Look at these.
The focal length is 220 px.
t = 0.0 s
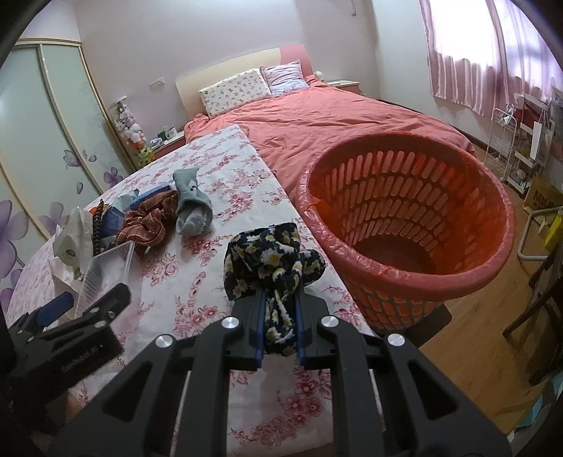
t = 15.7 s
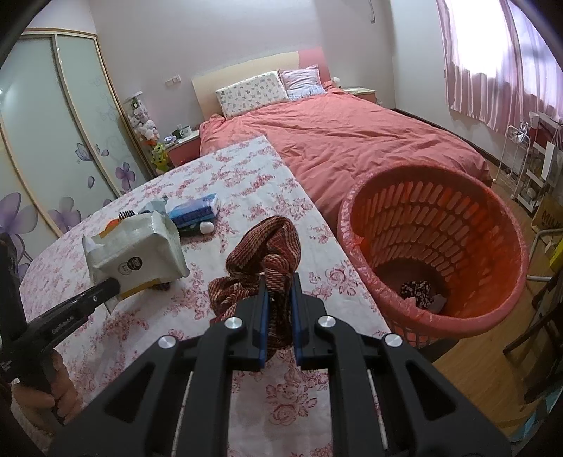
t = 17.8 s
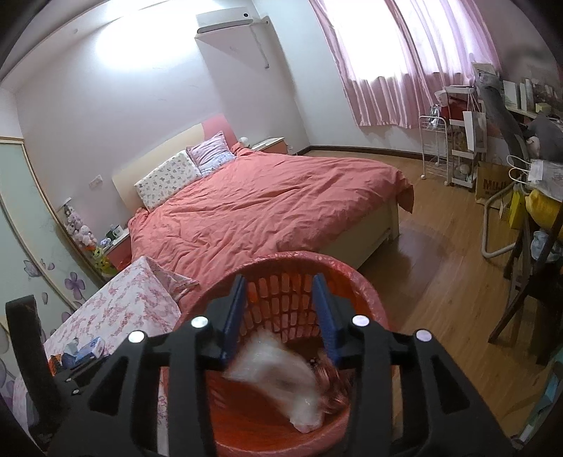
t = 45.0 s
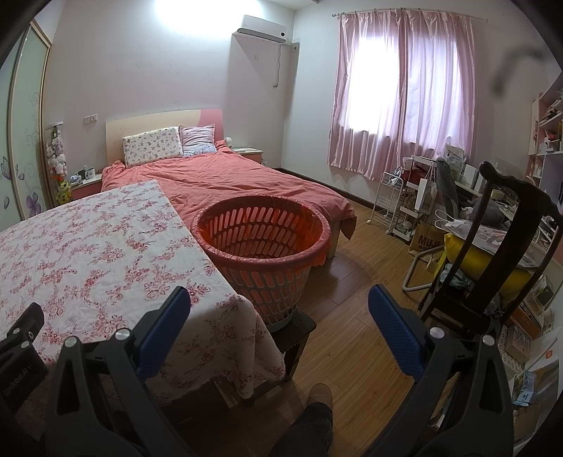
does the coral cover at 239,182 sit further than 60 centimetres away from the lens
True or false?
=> True.
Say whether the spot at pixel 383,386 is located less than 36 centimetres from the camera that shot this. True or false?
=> False.
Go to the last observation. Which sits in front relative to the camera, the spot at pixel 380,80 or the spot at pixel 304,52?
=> The spot at pixel 380,80.
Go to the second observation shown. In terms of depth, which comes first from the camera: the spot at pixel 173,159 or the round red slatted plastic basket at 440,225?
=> The round red slatted plastic basket at 440,225.
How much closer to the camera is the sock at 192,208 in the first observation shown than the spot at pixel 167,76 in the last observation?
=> 159.9 centimetres.
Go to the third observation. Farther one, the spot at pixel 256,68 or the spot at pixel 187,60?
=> The spot at pixel 256,68.
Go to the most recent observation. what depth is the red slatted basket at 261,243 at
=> ~59.4 centimetres.
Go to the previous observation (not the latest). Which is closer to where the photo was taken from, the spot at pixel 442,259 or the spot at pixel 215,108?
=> The spot at pixel 442,259.
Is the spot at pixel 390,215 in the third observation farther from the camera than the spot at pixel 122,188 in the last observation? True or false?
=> True.
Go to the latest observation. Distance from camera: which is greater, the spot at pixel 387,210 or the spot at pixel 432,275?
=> The spot at pixel 387,210.
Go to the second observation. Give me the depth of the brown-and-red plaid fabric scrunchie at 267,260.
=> ~11.8 centimetres.
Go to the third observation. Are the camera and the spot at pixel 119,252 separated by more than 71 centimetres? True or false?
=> True.
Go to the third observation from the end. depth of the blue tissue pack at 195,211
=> ~26.5 centimetres.
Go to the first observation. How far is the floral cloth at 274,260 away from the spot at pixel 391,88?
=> ~326.1 centimetres.
